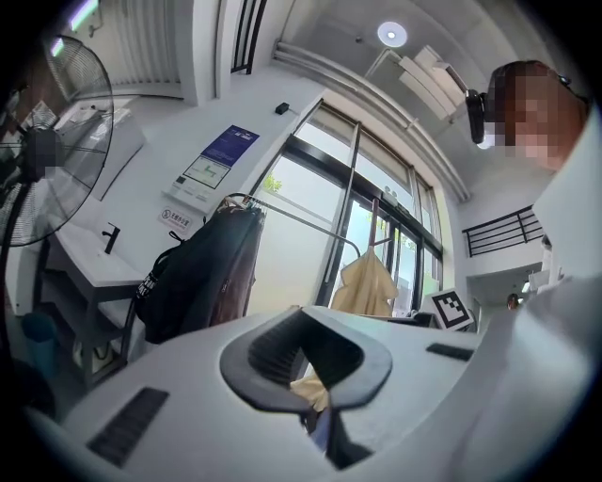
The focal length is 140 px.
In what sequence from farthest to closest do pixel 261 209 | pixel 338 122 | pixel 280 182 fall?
pixel 338 122
pixel 280 182
pixel 261 209

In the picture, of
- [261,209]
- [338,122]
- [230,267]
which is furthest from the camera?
[338,122]

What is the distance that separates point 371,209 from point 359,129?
1.868 meters

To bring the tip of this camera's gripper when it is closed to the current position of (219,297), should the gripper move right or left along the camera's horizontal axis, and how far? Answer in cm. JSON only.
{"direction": "left", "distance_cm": 29.9}

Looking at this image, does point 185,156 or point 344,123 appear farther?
point 344,123

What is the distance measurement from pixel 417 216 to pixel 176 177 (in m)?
3.507

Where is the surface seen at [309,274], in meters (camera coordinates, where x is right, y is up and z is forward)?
(0.091, -0.329, 1.307)

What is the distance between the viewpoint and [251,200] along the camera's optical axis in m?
0.886

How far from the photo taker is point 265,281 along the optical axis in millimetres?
1156

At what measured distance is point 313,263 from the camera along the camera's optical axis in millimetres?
1352

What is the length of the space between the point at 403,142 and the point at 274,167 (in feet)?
10.268

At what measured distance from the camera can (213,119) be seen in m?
0.985

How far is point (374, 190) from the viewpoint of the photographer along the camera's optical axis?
1.804 meters

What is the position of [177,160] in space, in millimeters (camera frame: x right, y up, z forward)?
(-945, 609, 803)

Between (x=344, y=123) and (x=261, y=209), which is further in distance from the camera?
(x=344, y=123)

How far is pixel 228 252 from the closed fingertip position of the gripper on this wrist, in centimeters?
49.4

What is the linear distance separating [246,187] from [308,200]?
70.4 cm

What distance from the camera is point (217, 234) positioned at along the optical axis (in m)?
0.531

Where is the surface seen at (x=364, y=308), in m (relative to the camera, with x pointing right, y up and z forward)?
(0.252, -0.270, 0.497)

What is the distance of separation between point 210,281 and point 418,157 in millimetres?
4358

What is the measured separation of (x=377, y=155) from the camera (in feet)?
8.745

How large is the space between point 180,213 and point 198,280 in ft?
2.098

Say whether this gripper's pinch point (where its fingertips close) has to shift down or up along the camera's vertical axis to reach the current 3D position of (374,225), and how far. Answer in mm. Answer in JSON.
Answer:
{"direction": "up", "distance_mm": 129}

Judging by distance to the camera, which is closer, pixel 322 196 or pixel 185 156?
pixel 185 156

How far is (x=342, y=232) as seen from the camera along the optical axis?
1.498 metres

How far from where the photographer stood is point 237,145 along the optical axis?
3.258 ft

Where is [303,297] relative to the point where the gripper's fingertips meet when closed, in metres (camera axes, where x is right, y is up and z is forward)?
(0.021, -0.476, 1.116)
